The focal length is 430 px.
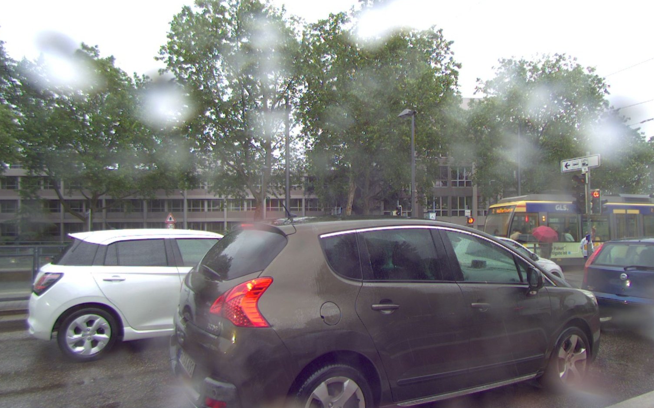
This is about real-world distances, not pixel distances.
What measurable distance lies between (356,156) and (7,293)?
93.1 feet

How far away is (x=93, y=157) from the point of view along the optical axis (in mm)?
43931

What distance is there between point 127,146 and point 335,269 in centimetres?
4802

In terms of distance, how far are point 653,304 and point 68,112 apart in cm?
5217

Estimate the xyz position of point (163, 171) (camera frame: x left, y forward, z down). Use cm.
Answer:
(1975, 5238, -371)

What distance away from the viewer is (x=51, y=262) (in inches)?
196

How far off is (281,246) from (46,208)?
64233mm

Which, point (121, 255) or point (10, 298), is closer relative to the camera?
point (121, 255)

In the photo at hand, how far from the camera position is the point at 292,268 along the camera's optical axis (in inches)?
108

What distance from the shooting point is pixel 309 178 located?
179ft

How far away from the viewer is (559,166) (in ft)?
54.7

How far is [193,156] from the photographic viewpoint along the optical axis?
3475cm

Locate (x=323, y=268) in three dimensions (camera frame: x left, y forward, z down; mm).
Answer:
(22, 2812, 412)

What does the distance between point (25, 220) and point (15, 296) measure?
5815 centimetres

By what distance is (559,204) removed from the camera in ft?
60.9

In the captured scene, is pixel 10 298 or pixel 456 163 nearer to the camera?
pixel 10 298

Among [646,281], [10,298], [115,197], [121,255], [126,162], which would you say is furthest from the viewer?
[115,197]

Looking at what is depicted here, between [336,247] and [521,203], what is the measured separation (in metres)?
20.1

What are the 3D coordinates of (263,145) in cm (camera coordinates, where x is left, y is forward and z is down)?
(534, 3639, -472)

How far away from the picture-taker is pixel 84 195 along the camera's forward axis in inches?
2355

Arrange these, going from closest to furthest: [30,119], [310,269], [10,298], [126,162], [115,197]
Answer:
[310,269] → [10,298] → [30,119] → [126,162] → [115,197]

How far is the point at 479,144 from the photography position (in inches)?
2079

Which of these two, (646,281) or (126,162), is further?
(126,162)
